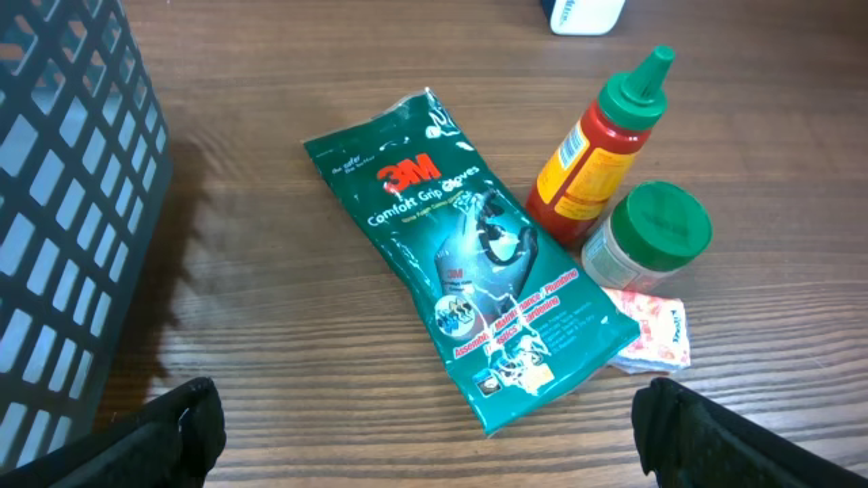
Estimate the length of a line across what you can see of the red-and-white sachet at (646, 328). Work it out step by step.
Physical size ≈ 5.8 cm
Endpoints: (646, 296), (648, 371)
Size in pixels = √((648 - 646)² + (371 - 296)²) = 75 px
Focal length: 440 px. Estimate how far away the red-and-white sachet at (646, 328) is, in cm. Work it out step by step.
Distance = focal length × physical size / size in pixels = 440 × 5.8 / 75 = 34.0 cm
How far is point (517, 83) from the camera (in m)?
0.49
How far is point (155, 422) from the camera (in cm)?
7.3
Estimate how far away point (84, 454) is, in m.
0.06
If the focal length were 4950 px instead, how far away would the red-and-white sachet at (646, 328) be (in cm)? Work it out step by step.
Distance = focal length × physical size / size in pixels = 4950 × 5.8 / 75 = 382.8 cm
